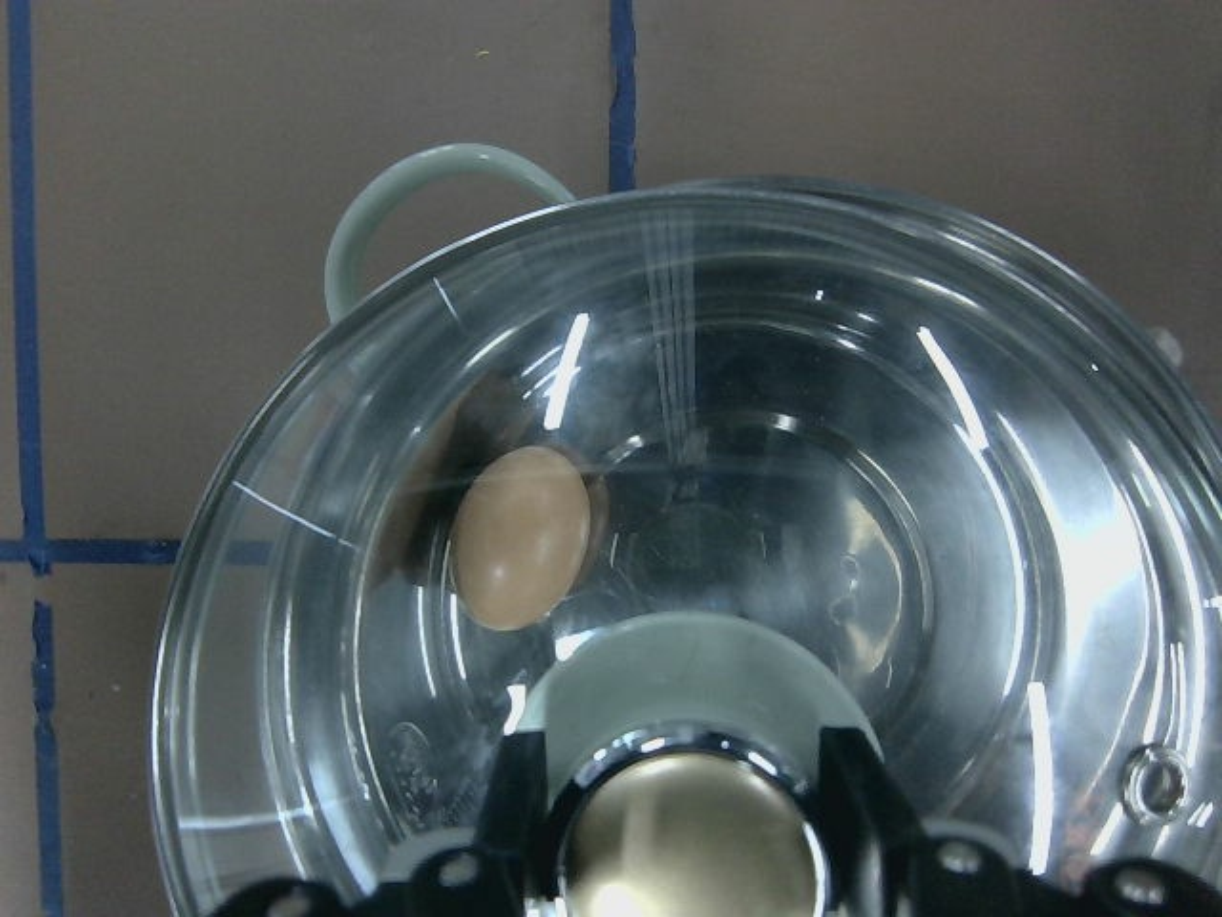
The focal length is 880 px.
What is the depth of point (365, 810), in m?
0.236
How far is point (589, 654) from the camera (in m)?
0.167
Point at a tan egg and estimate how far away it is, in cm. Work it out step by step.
Position in the image: (520, 543)
Opposite edges: (505, 629), (535, 448)
Size in pixels = √((535 - 505)² + (629 - 448)²) = 183 px
Physical size ≈ 5.6 cm
Distance = focal length × physical size / size in pixels = 880 × 5.6 / 183 = 26.9 cm
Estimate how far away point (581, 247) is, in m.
0.207
